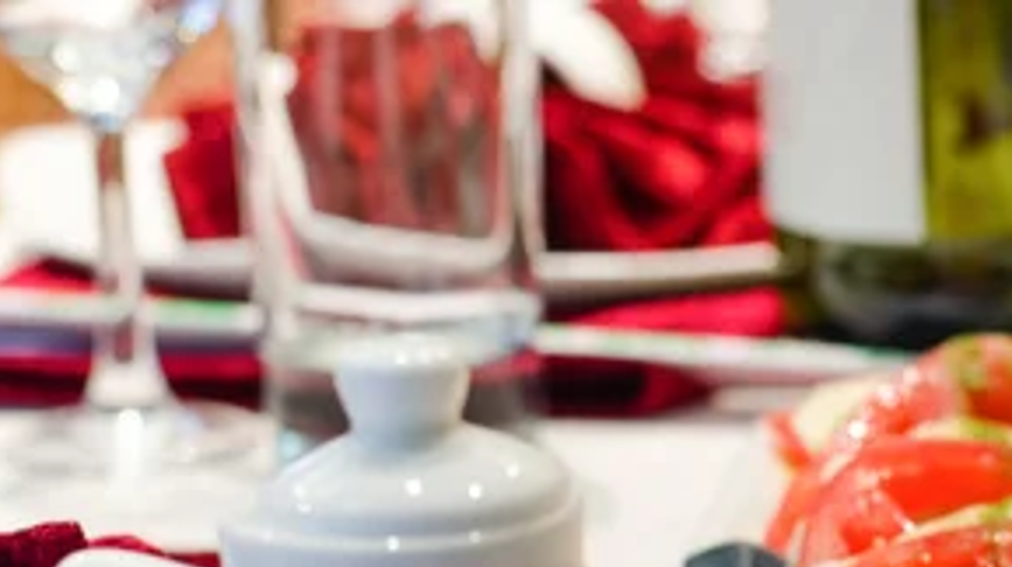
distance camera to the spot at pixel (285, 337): 45.6 in
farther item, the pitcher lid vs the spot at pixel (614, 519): The spot at pixel (614, 519)
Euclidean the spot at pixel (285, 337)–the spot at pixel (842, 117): 5.9 in
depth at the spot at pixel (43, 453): 46.2 in
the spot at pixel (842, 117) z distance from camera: 46.8 in
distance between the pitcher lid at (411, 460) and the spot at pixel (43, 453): 19.8 in
